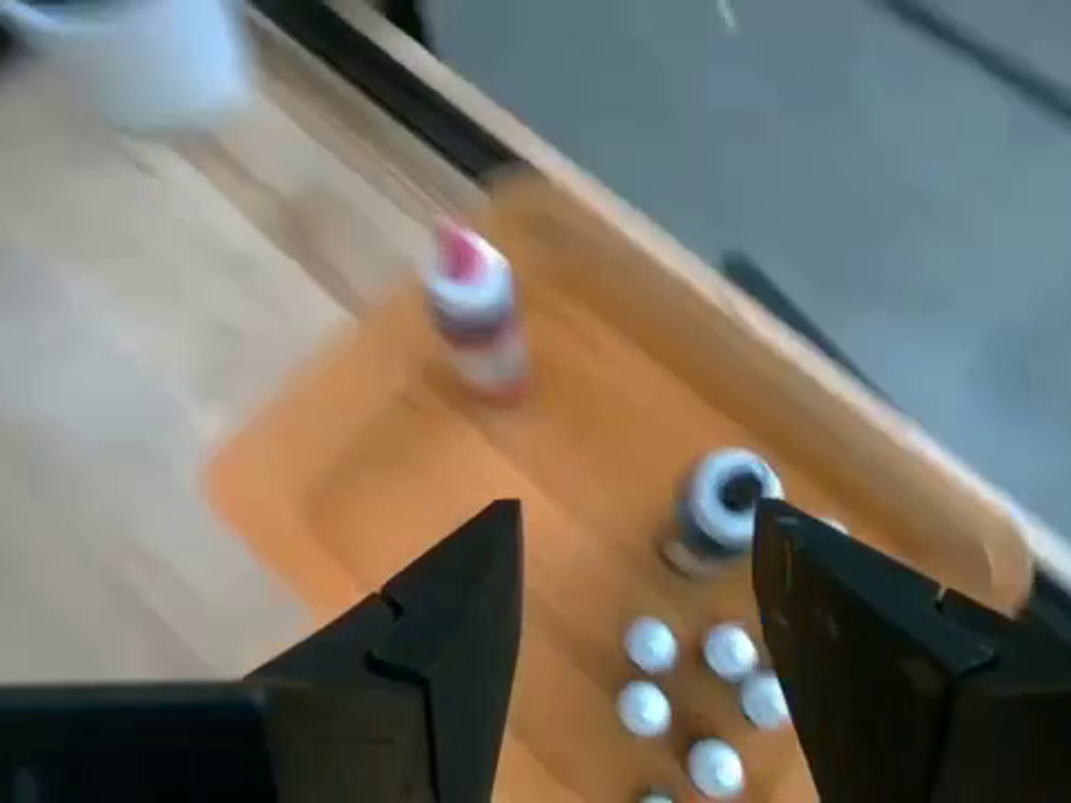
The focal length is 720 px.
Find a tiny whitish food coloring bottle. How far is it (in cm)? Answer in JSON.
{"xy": [467, 275], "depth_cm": 24.5}
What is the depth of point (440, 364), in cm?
34.3
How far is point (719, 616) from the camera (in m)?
0.307
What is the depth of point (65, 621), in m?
0.303
